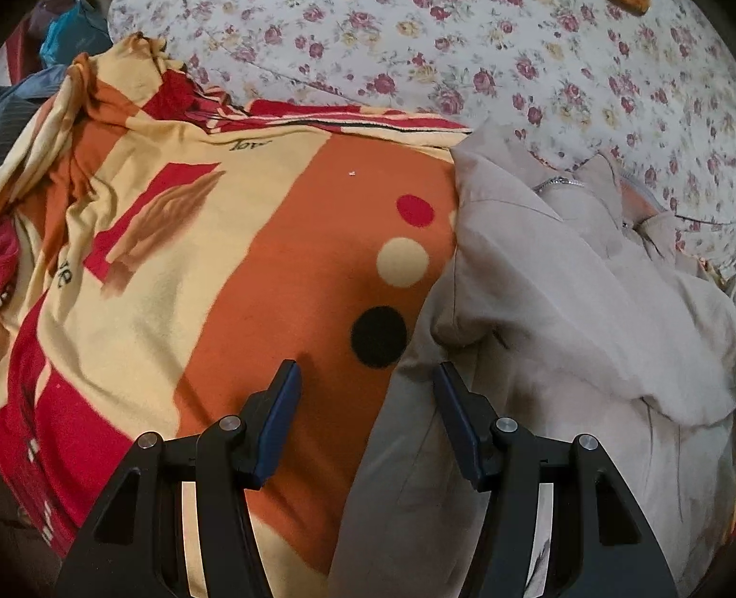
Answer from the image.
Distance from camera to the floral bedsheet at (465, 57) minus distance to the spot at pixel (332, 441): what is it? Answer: about 11.2 cm
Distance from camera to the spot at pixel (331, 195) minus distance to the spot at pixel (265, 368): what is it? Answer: about 7.2 cm
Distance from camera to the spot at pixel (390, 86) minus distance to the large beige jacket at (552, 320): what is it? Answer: about 16.1 cm
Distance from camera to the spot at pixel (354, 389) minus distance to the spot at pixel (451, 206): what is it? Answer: about -8.1 cm
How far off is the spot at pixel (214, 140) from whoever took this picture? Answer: about 26.3 cm
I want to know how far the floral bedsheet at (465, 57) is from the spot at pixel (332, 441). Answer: about 36.8 cm
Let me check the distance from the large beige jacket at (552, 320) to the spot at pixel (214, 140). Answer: about 34.8 cm
